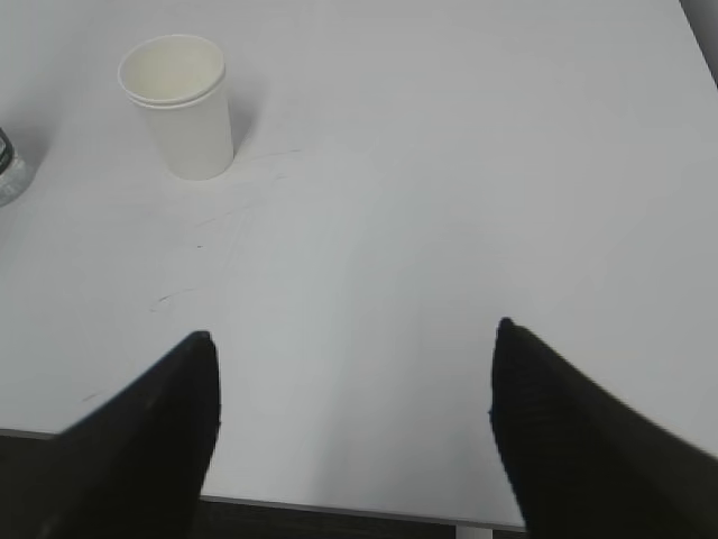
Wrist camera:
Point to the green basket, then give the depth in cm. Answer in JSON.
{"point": null, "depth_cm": null}
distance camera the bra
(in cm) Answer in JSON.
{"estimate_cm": null}
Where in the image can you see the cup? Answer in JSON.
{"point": [194, 126]}
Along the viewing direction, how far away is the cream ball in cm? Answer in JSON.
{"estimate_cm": null}
